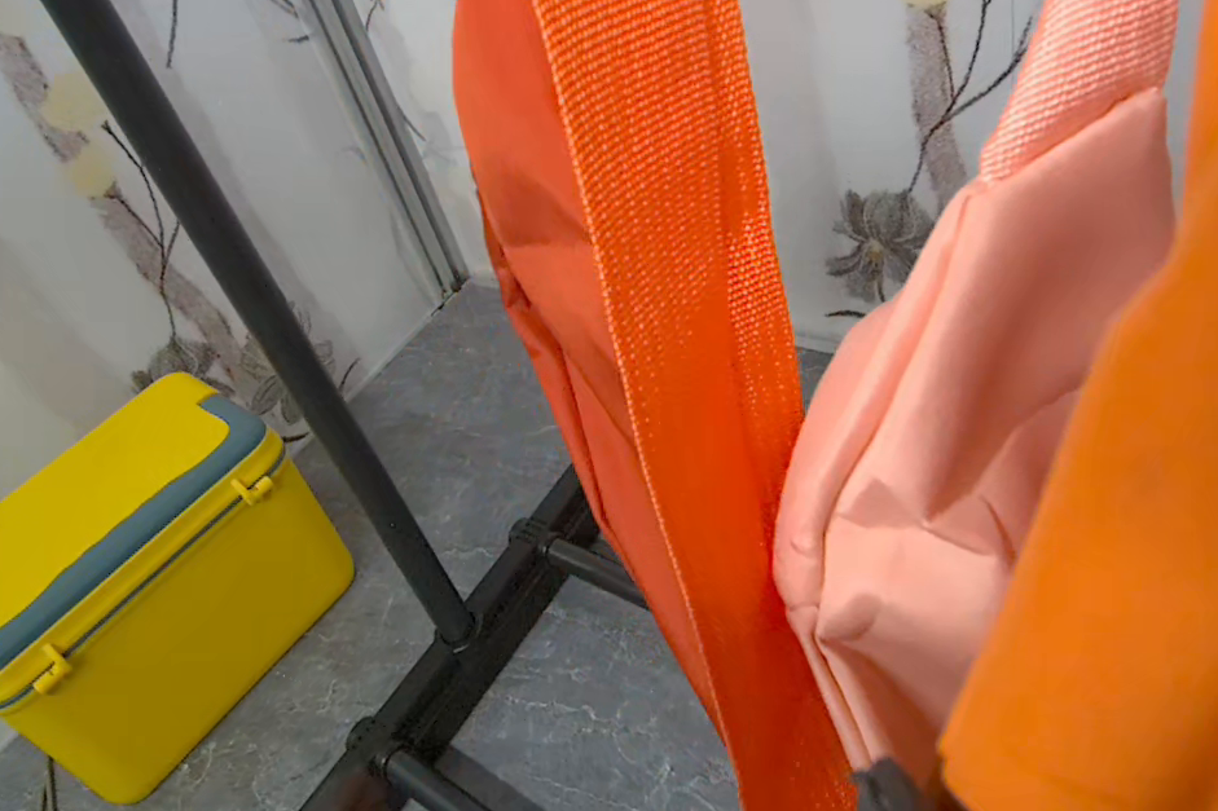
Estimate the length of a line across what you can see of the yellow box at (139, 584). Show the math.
Actual size ≈ 20.4 cm
Edges: (47, 466), (233, 705)
Size in the image = √((233 - 47)² + (705 - 466)²) = 303 px
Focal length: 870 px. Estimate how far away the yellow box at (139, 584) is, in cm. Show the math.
Depth = focal length × actual size / size in the image = 870 × 20.4 / 303 = 58.6 cm
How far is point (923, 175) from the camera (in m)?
0.631
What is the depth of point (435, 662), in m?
0.551
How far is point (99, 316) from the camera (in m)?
0.740
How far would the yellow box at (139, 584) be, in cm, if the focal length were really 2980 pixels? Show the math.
Depth = focal length × actual size / size in the image = 2980 × 20.4 / 303 = 200.6 cm
